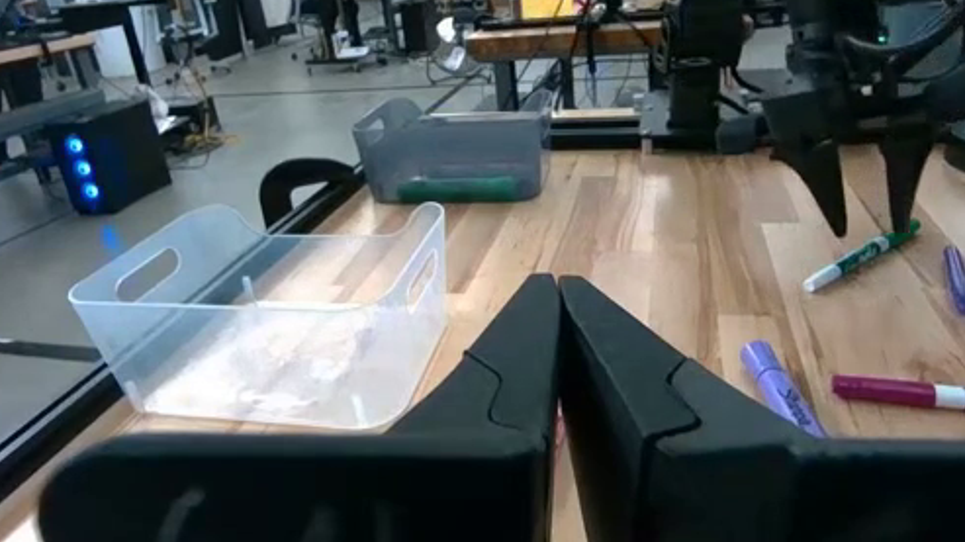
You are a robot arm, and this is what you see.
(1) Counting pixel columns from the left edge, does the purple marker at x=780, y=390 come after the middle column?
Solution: yes
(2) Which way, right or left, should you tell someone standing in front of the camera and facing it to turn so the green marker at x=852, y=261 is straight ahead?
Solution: left
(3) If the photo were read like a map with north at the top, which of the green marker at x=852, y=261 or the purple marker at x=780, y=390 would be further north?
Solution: the green marker
